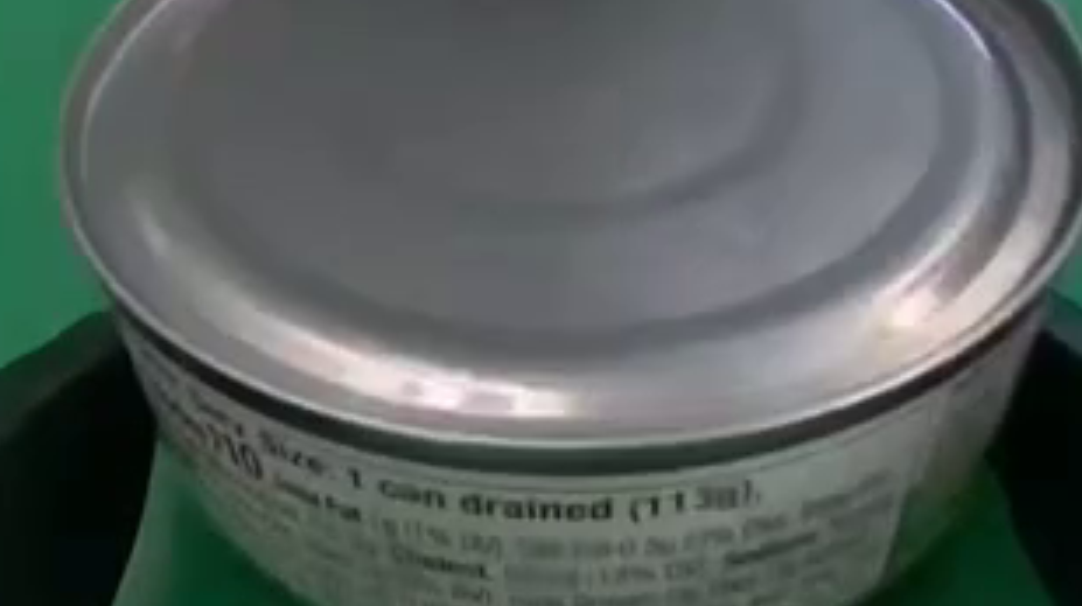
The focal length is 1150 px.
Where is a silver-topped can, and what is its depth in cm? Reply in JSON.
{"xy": [586, 134], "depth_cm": 8.7}
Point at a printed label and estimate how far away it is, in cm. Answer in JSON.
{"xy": [656, 565], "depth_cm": 7.6}
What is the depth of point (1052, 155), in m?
0.083
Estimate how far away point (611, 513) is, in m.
0.072
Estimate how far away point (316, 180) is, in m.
0.086
